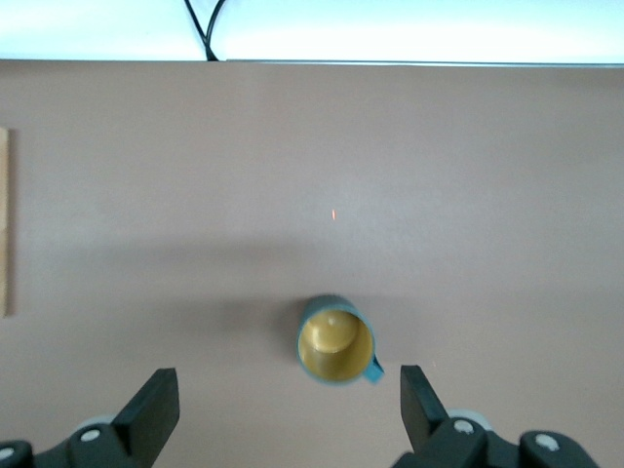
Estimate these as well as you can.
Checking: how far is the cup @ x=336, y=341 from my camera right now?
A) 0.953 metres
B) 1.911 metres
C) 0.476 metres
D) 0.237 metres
C
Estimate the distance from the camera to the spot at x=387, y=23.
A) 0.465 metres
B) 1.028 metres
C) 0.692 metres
A
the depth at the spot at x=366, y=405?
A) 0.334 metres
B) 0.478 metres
B
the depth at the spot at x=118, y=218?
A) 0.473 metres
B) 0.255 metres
A
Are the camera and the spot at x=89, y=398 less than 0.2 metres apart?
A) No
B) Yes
A
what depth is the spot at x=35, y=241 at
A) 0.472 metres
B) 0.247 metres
A
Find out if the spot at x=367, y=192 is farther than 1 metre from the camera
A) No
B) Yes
A
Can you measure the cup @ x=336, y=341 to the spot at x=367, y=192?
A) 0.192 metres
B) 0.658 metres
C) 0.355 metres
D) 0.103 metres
A
